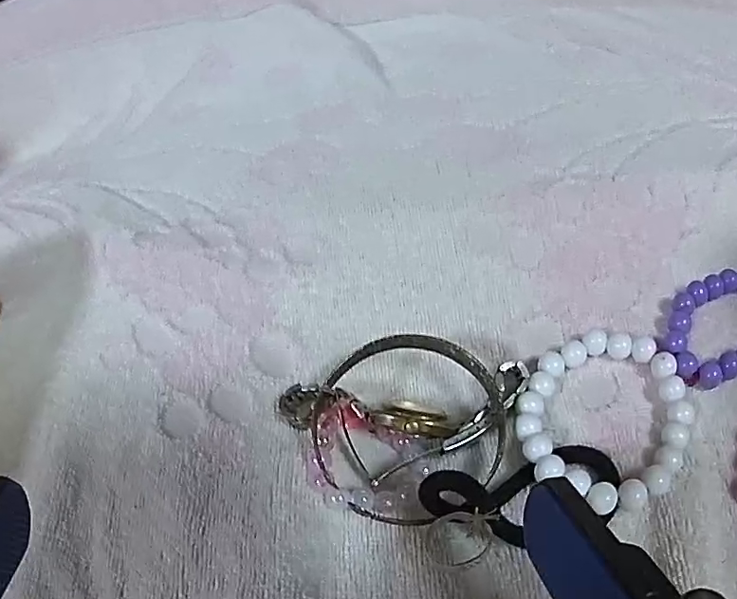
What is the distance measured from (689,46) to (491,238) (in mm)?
273

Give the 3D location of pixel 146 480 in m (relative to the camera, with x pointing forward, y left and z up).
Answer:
(0.181, 0.074, -0.062)

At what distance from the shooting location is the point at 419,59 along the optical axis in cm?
37.1

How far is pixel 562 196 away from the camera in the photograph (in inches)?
9.83

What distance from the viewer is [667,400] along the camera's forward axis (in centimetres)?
17.9

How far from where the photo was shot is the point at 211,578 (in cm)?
15.7

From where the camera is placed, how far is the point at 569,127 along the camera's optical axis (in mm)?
288

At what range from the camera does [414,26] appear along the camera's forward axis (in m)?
0.42

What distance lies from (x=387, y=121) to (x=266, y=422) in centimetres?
19.1

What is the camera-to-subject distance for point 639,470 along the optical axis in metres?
0.17

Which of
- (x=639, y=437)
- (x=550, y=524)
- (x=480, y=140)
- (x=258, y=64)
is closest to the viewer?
(x=550, y=524)

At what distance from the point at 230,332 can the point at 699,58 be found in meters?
0.36

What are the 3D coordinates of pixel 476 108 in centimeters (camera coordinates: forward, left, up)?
(31.3, -6.3, 10.6)

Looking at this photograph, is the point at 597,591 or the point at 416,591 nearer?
the point at 597,591

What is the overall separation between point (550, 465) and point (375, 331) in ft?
0.28

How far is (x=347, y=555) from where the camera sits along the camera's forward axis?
0.525ft

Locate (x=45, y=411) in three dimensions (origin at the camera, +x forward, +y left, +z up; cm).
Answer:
(20.4, 12.8, -4.5)

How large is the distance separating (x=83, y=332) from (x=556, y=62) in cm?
32.2

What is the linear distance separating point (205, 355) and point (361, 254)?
3.01 inches

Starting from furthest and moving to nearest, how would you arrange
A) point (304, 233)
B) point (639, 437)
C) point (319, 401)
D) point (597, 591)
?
point (304, 233), point (319, 401), point (639, 437), point (597, 591)

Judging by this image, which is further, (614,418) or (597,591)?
(614,418)

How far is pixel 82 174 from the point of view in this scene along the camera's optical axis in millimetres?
343

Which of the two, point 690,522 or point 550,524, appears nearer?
point 550,524
